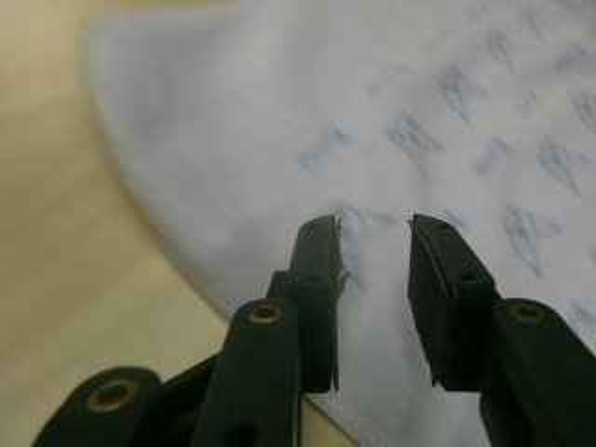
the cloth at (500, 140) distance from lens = 178 mm
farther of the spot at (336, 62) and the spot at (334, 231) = the spot at (336, 62)
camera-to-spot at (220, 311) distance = 116 mm
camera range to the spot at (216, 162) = 138 mm
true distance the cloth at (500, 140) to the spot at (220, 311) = 145 mm
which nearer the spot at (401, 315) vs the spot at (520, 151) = the spot at (401, 315)
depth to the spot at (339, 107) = 164 mm
